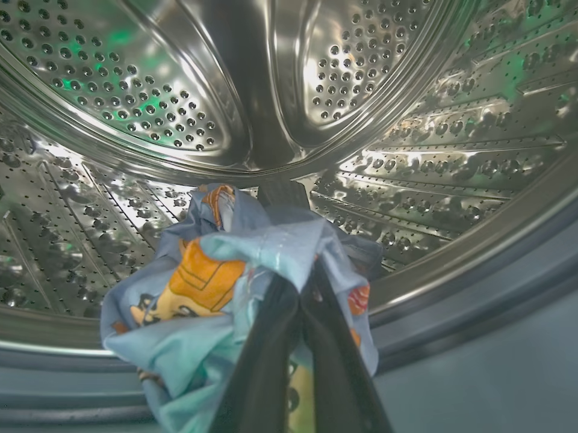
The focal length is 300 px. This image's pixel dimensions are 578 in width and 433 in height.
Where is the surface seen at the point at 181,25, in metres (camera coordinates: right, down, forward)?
(-0.102, -0.181, 0.277)

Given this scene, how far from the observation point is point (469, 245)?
146 mm

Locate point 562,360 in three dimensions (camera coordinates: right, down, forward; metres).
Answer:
(0.098, 0.052, 0.098)

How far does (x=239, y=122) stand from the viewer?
362 millimetres

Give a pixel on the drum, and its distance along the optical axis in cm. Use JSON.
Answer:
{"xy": [104, 89], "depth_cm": 33.0}

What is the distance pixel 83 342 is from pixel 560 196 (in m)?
0.227

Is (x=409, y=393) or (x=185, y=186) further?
(x=185, y=186)

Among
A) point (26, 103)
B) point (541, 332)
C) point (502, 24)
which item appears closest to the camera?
point (541, 332)

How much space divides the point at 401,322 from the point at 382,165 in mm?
235

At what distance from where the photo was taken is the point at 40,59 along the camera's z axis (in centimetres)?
30.0

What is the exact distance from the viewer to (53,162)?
1.010 ft

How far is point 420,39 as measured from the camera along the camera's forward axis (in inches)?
12.51

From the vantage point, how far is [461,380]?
117 mm

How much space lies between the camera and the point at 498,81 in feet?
0.822

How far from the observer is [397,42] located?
32.2cm

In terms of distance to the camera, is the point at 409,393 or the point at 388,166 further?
the point at 388,166

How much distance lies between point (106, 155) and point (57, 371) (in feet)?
0.936

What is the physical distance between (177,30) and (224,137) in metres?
0.127
